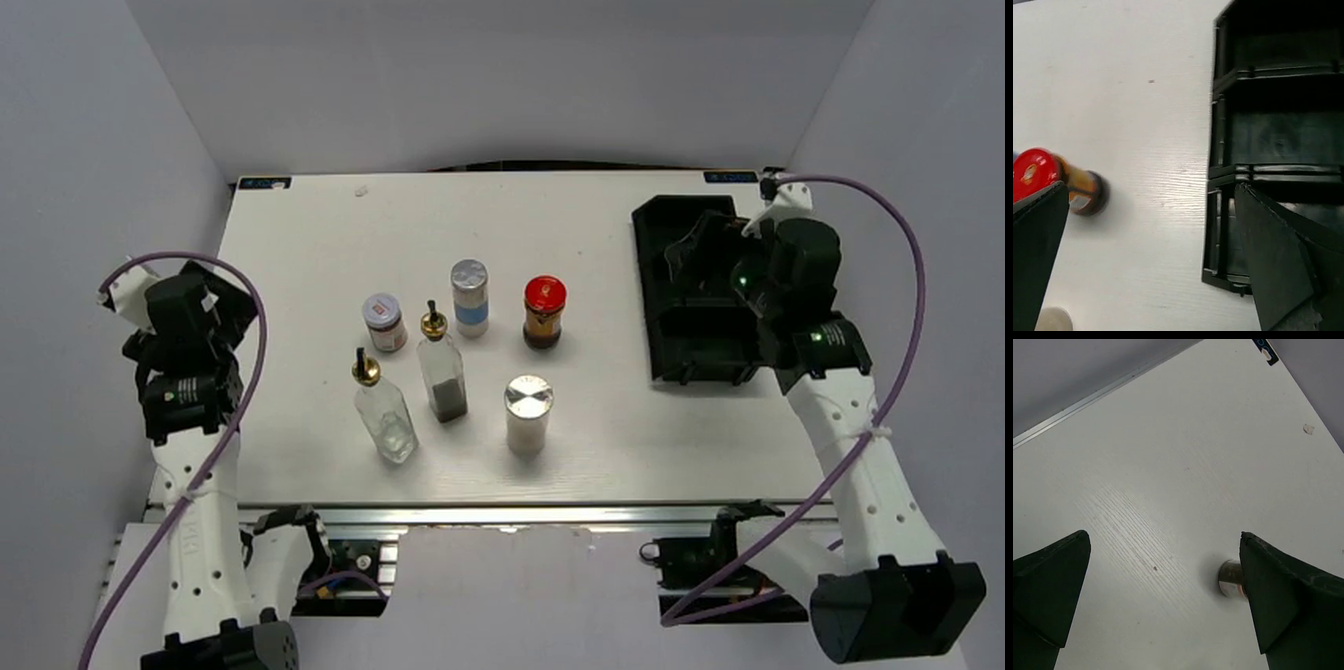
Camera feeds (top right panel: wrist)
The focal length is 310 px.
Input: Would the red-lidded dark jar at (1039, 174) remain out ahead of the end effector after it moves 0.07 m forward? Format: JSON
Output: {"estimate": true}
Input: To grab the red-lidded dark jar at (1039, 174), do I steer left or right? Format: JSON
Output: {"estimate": "left"}
